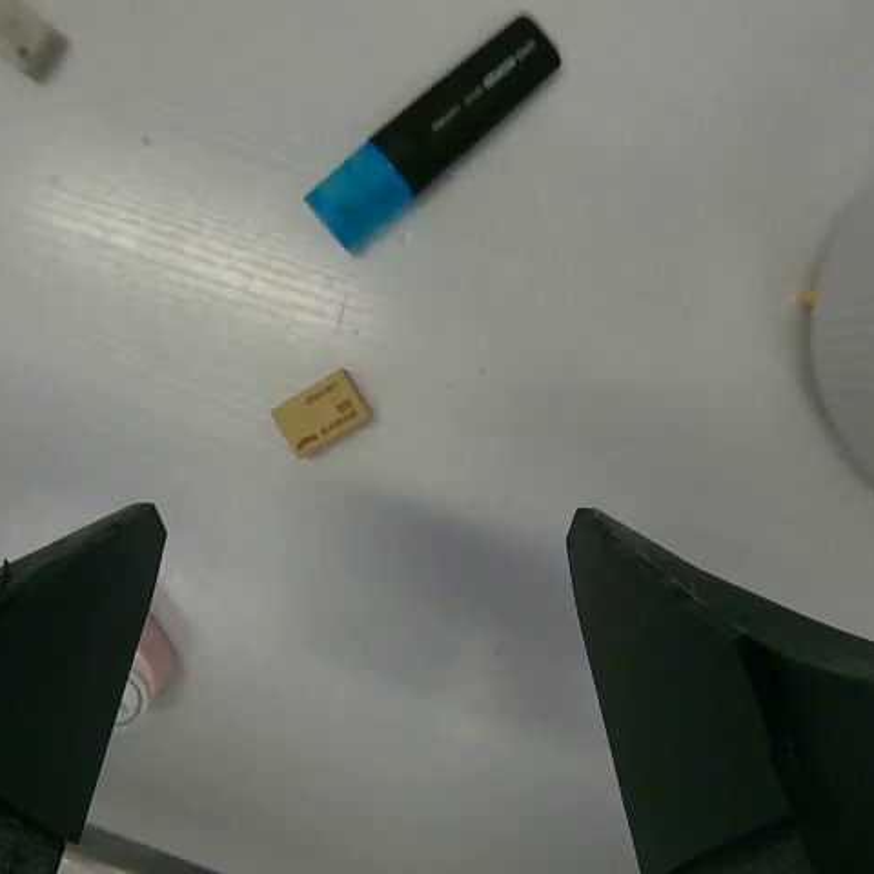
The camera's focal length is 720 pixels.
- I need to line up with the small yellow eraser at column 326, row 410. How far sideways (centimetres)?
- left 1.8 cm
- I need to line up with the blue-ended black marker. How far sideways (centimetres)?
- right 2.9 cm
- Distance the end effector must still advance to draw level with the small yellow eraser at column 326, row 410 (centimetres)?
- 9.9 cm
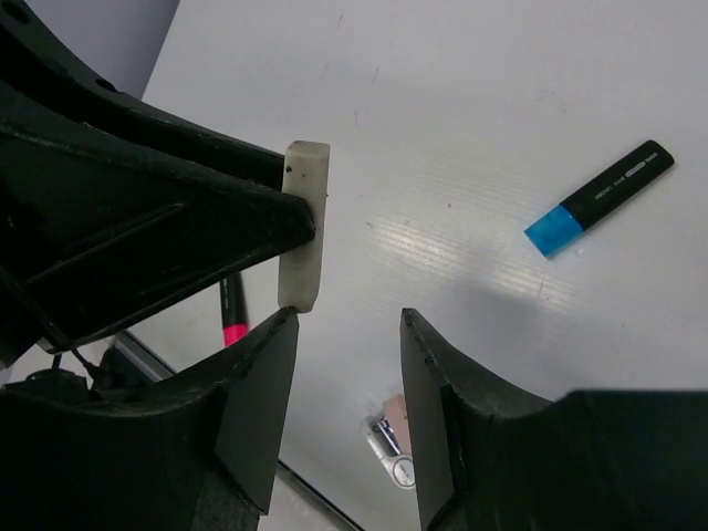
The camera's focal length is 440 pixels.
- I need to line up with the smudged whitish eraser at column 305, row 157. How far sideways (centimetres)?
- left 1.1 cm
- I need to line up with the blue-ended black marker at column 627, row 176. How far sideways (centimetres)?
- right 18.7 cm
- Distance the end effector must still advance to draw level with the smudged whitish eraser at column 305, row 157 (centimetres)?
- 2.3 cm
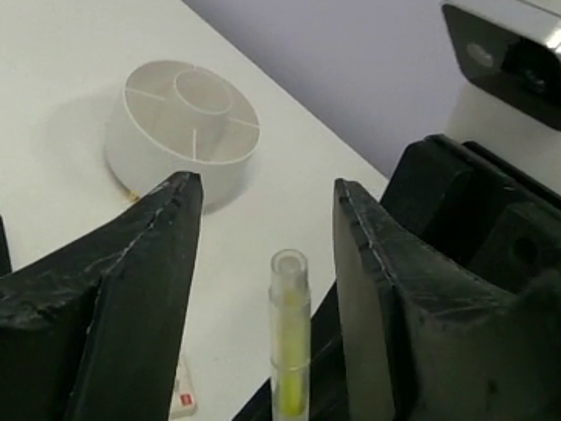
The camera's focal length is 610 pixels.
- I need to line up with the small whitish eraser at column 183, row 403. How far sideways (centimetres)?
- left 7.9 cm
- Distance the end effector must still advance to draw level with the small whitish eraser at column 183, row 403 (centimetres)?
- 5.2 cm
